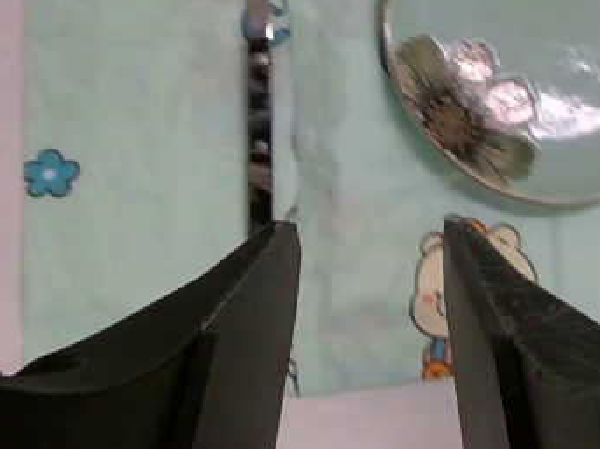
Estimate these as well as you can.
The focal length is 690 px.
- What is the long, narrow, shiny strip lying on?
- a pale green patterned cloth
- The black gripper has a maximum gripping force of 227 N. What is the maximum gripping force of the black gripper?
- 227 N
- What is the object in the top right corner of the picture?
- a dish with a flower design
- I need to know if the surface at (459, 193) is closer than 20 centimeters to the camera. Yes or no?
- No
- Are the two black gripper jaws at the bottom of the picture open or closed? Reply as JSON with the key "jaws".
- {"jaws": "open"}
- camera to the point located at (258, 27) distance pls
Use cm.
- 36.5 centimeters
